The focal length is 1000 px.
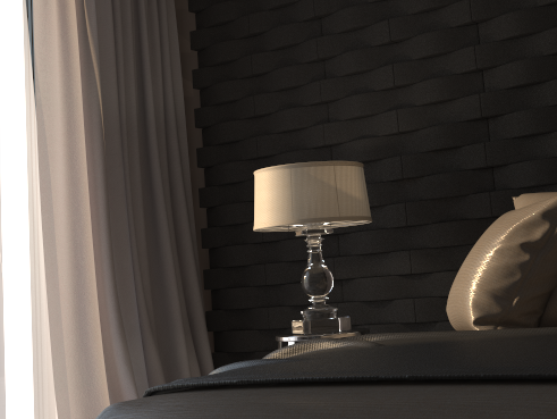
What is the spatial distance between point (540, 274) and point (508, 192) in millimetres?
1263

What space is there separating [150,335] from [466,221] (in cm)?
152

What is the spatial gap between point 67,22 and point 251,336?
65.6 inches

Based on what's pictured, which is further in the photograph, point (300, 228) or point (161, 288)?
point (161, 288)

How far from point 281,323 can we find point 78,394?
3.10ft

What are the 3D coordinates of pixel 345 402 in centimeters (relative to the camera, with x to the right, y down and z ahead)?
(13, 36, 190)

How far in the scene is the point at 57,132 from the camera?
432 cm

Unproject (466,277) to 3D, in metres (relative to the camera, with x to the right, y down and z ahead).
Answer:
(0.53, 0.19, 2.80)

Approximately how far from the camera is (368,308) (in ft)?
14.3

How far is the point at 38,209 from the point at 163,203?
68 cm

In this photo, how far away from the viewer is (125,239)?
455 centimetres

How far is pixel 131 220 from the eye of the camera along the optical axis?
4600 millimetres

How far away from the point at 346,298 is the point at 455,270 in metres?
0.55

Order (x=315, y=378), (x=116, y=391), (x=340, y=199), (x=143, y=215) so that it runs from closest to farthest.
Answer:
(x=315, y=378), (x=340, y=199), (x=116, y=391), (x=143, y=215)

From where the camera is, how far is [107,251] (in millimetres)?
4380

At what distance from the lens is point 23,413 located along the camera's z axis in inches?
162

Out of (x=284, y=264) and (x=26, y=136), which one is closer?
(x=26, y=136)

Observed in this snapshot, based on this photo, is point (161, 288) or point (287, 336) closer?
point (287, 336)

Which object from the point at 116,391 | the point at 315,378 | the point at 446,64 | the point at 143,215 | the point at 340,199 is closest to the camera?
the point at 315,378

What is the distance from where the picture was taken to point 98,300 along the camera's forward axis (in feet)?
14.6

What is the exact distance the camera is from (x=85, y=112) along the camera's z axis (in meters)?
4.46

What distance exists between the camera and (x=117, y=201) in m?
4.55

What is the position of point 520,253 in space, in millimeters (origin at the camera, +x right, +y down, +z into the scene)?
(654, 120, 2694)
